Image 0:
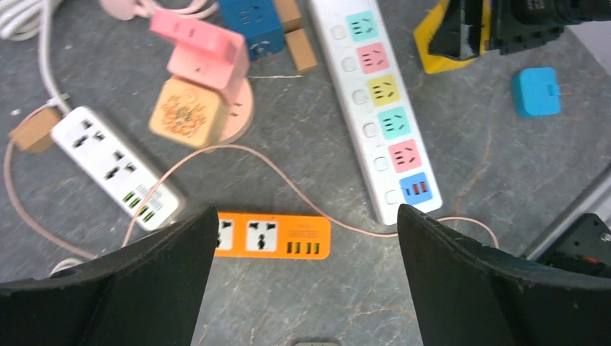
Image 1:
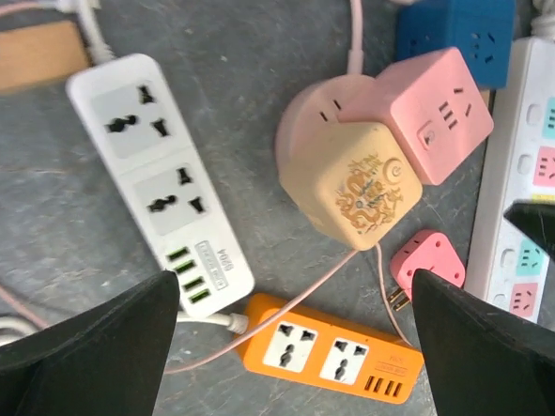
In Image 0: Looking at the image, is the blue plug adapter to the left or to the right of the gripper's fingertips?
Right

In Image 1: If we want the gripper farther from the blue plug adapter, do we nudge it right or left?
Left

